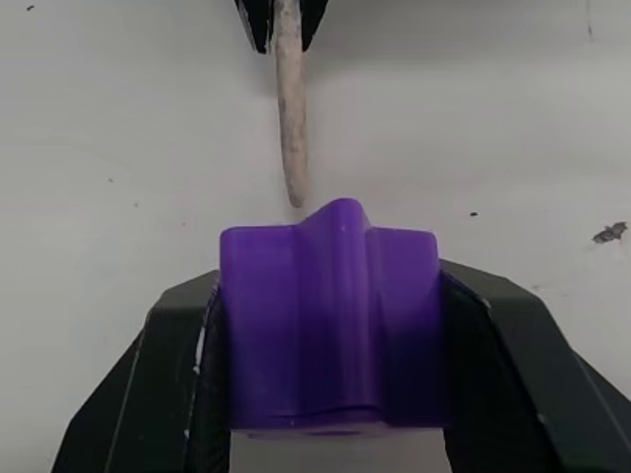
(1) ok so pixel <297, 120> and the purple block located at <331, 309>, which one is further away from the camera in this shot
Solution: pixel <297, 120>
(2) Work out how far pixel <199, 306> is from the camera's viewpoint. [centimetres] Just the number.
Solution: 7.7
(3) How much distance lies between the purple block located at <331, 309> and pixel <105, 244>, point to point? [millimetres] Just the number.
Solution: 50
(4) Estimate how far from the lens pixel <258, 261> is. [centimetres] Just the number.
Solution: 8.5
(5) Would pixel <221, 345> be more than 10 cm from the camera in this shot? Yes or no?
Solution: no
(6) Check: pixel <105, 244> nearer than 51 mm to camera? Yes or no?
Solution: no
